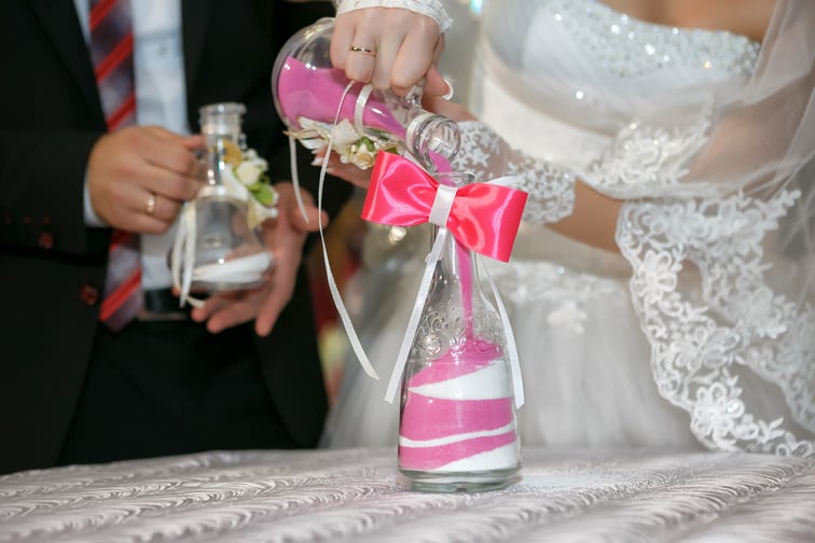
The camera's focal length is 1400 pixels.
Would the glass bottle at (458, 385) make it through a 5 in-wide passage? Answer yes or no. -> yes
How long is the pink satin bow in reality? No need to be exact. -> approx. 4 in
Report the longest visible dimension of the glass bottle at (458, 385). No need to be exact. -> approx. 8 in
